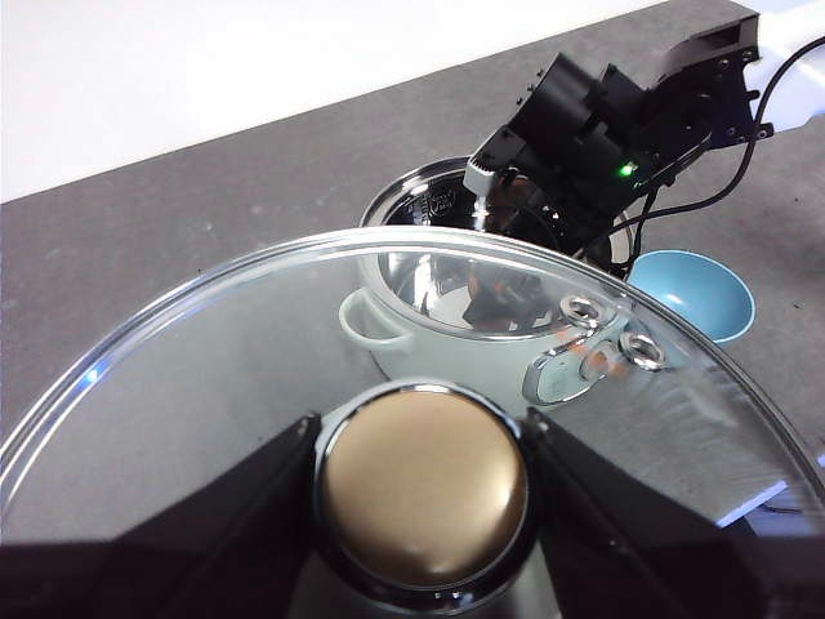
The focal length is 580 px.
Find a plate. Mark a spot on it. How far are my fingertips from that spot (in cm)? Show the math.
Where the fingertips would meet: at (421, 428), depth: about 13.3 cm
Plate: at (696, 290), depth: about 58.4 cm
Forward = object depth - fingertip depth = 58.4 - 13.3 = 45.1 cm
Right of the fingertips: about 27.3 cm
Down from the fingertips: about -4.6 cm
Distance = sqrt(forward^2 + right^2 + down^2) = sqrt(45.1^2 + 27.3^2 + (-4.6)^2) = 52.9 cm
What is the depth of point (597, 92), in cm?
35.9
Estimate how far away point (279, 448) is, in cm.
11.0
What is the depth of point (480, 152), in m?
0.422
